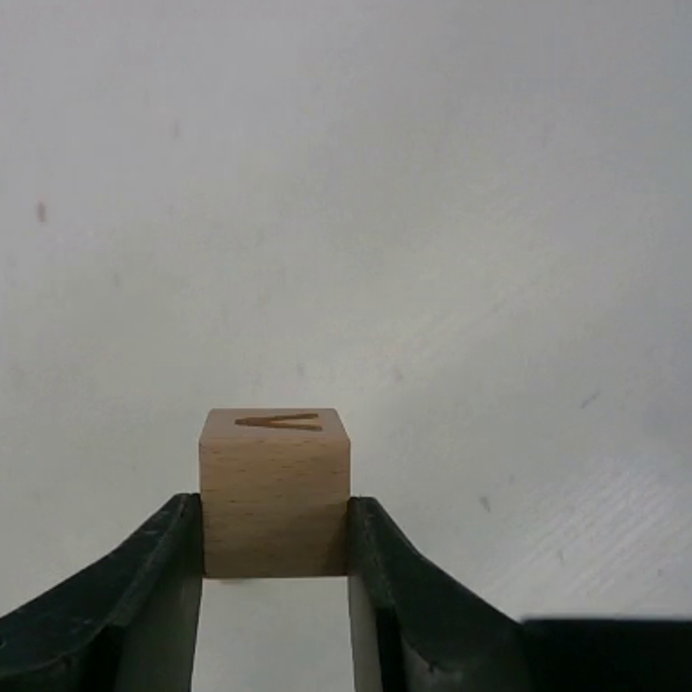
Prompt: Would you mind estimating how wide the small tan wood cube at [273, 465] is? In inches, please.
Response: 1.2 in

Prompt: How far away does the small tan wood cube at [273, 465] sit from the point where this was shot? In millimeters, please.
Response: 141 mm

